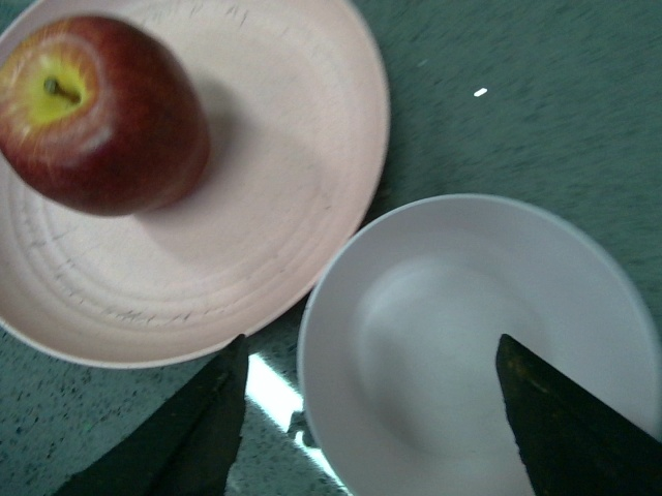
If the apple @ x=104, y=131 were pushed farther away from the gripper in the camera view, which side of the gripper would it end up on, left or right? Left.
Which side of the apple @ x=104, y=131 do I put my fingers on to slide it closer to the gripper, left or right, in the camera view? Left.
